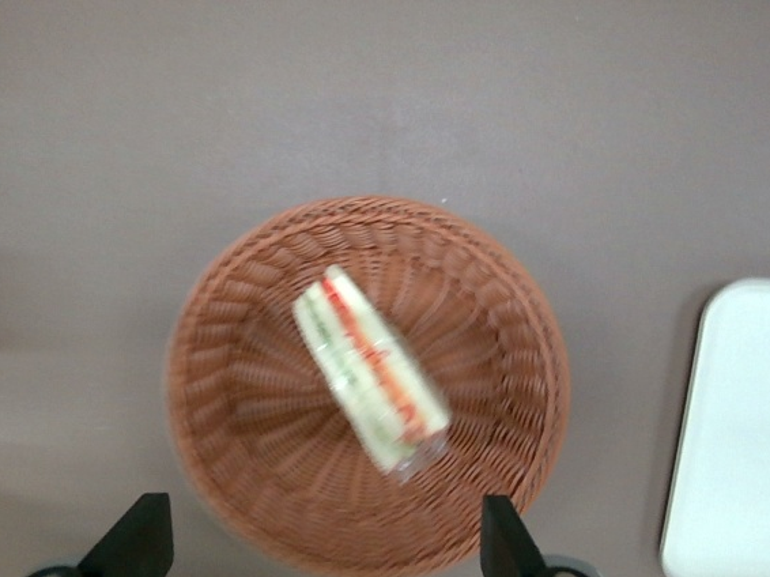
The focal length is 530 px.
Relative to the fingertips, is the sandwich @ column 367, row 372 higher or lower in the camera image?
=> In the camera image, the sandwich @ column 367, row 372 appears higher than the fingertips.
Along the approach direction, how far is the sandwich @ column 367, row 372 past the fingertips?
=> 17.0 centimeters from the fingertips.
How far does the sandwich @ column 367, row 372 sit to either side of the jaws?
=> 1.2 centimeters to the right.
